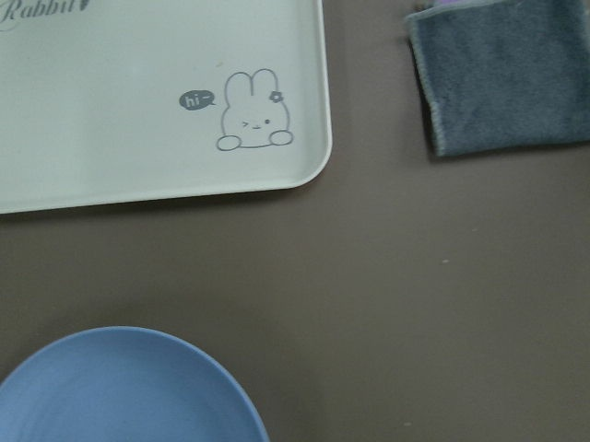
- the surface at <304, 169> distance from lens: 32.7 cm.
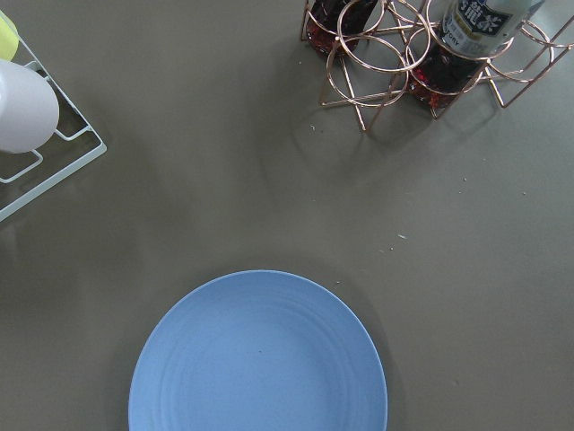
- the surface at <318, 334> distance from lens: 40.5 cm.
